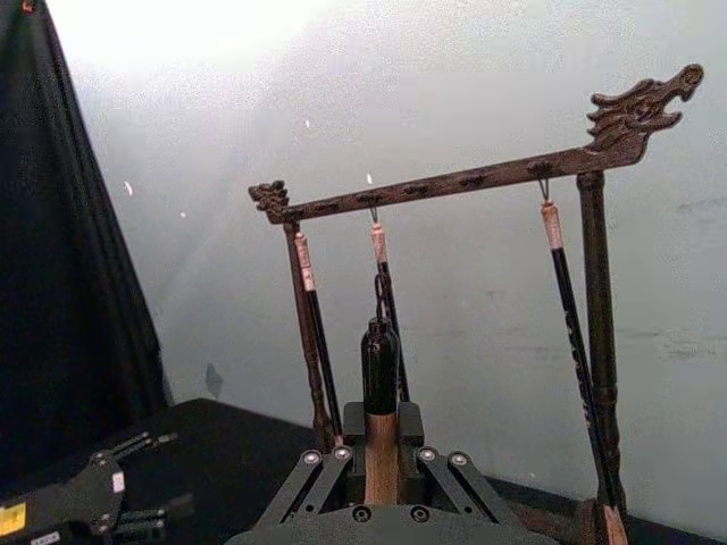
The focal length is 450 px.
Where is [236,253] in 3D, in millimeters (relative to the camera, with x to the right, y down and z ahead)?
(-202, -31, 730)

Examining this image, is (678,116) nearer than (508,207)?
Yes

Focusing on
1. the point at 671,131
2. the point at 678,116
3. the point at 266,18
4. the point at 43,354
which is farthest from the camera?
the point at 43,354

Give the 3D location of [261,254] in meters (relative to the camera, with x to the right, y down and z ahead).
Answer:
(-0.152, -0.028, 0.688)

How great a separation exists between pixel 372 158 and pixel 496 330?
23.8 cm

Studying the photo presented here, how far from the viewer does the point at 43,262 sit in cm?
90.6

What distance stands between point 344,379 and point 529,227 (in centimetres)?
34.4

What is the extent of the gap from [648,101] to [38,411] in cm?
109.8

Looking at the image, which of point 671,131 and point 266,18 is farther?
point 266,18

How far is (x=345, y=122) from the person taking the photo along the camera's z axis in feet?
1.73

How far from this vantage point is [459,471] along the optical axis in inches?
4.94

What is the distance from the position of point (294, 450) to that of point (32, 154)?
79.8cm

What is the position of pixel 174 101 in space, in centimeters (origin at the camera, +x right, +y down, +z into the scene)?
(-30.7, -28.3, 73.2)

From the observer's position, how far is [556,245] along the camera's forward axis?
245mm

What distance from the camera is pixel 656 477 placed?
0.40 meters

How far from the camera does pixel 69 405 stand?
92.9cm

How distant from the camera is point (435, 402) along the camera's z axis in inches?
21.46

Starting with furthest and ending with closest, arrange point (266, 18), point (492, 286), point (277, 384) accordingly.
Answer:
point (277, 384) → point (266, 18) → point (492, 286)

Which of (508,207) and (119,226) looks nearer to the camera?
(508,207)

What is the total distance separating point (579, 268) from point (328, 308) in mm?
333

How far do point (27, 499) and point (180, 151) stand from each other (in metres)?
0.55

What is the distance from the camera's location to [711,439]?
1.213ft

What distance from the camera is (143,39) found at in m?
0.74
